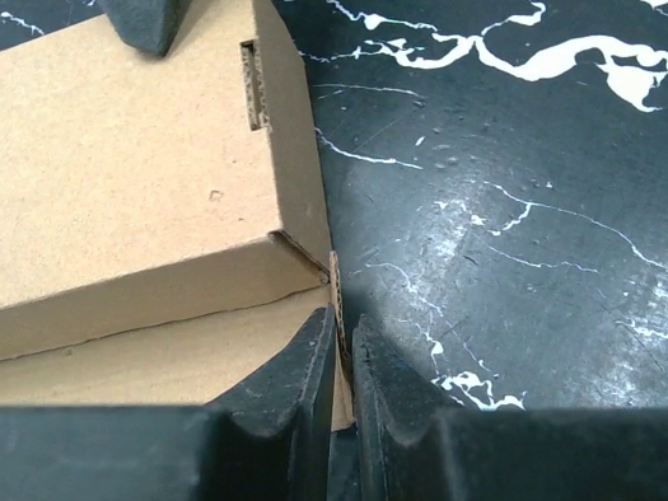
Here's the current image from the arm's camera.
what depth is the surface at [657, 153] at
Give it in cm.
~15.5 centimeters.
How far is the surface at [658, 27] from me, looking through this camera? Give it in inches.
~6.6 inches.
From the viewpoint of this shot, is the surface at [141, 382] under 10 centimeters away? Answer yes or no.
No.
